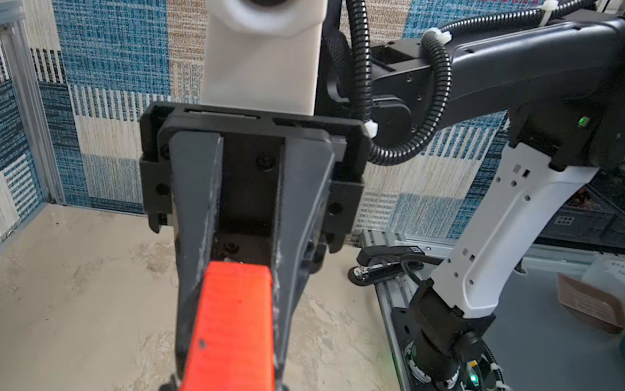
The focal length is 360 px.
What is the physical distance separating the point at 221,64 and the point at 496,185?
1.241 ft

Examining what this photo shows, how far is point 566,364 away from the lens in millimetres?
656

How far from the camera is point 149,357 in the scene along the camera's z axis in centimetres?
48.5

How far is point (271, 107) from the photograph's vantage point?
156 mm

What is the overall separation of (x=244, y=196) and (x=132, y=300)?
509 mm

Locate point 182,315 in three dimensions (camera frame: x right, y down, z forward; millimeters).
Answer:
(-38, 33, 99)

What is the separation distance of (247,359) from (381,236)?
774mm

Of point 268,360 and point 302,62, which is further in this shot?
point 302,62

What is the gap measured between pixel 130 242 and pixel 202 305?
2.175 feet

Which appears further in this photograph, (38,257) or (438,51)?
(38,257)

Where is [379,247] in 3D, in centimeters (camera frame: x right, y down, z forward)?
(11.3, 9.2, 71.3)

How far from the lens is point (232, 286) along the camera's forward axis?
0.323 ft

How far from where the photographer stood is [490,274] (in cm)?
45.5

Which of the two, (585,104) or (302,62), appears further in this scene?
(585,104)

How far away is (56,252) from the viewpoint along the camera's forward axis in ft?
1.953

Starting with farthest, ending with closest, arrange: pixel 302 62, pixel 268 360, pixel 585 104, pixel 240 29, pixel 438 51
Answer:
pixel 585 104 > pixel 438 51 > pixel 302 62 > pixel 240 29 > pixel 268 360

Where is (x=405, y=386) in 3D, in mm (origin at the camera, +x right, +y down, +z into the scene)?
(124, 257, 553)

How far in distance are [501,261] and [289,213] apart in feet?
1.288

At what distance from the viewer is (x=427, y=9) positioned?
627mm

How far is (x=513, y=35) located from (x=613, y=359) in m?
0.611

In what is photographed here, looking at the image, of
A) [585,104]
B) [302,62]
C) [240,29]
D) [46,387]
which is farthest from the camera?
[46,387]

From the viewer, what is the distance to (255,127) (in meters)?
0.143

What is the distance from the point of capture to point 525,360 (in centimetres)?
64.2
